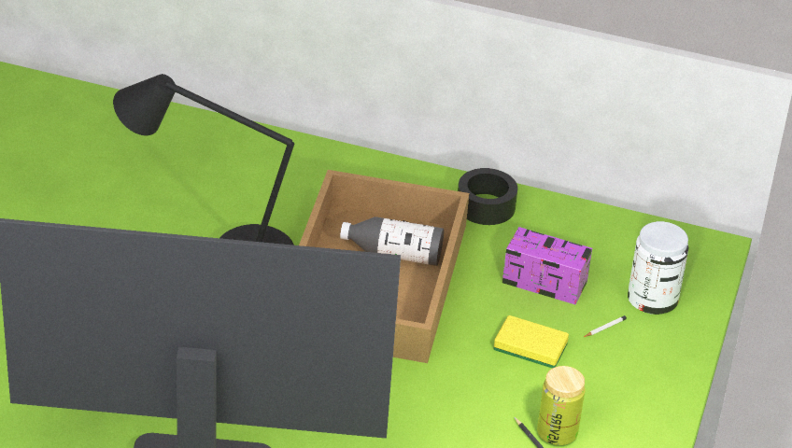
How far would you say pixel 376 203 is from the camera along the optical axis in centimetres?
362.6

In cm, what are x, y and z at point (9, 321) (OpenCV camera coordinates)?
(-56.3, 14.2, 291.7)

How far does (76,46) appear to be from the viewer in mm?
4009

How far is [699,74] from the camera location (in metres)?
3.60

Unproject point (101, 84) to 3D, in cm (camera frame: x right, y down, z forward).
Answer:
(-59.6, -28.2, 404.8)

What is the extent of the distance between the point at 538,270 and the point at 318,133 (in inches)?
26.84

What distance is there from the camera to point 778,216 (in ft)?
15.86

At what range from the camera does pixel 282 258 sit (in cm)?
280.5

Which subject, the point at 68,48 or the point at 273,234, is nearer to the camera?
the point at 273,234

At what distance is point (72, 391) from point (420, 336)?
61.3 cm

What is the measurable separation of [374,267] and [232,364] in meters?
0.29

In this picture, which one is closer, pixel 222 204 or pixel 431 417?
pixel 431 417

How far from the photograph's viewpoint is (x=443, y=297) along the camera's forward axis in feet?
11.21

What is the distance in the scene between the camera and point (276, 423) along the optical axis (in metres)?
3.01

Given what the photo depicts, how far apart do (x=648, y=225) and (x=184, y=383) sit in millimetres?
925

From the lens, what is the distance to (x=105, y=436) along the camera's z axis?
316.2 cm

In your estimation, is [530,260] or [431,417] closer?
[431,417]
